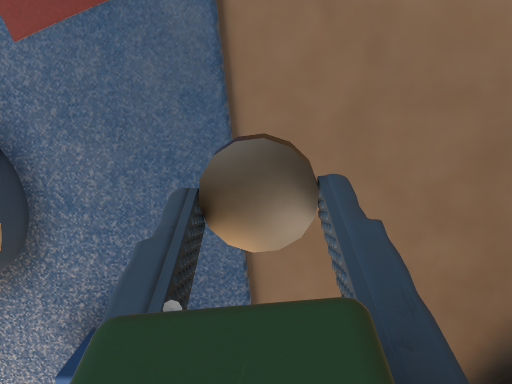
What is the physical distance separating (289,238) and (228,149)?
0.131 ft

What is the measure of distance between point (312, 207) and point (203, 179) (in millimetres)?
40

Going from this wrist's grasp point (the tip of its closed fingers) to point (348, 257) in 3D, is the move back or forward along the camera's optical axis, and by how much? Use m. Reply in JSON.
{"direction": "back", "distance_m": 0.055}

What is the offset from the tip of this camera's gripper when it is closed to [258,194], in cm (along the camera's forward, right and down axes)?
(-1.4, -0.1, -0.3)

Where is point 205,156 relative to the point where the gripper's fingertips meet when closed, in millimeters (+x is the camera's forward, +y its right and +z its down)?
(266, -51, -38)

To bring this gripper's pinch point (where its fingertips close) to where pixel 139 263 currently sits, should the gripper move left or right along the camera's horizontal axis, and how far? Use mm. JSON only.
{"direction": "left", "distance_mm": 33}

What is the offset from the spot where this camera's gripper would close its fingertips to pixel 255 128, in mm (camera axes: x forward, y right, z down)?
(265, -2, -66)

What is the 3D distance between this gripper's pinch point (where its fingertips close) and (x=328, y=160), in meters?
0.278

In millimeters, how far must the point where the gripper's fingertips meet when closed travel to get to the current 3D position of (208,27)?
276

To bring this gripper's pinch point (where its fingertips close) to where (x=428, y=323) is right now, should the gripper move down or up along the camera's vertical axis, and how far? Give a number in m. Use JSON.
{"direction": "down", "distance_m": 0.023}

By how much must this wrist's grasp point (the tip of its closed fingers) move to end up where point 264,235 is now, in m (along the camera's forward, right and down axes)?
(-0.006, 0.002, 0.012)

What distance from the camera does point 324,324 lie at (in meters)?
0.046

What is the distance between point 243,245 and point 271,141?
0.041 metres

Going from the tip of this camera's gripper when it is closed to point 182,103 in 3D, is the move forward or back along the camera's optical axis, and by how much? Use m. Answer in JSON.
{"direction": "forward", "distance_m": 0.252}

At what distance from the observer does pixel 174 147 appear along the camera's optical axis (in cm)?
43.6

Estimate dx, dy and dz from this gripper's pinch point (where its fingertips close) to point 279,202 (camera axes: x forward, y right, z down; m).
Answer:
(-0.012, 0.007, 0.000)

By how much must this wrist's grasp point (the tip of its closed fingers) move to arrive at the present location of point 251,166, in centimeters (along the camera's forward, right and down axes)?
(-1.5, -0.3, -1.2)

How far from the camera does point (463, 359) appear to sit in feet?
1.601

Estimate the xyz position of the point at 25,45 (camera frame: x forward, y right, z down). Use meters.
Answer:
(0.421, -0.220, -0.140)

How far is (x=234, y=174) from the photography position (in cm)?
15.5
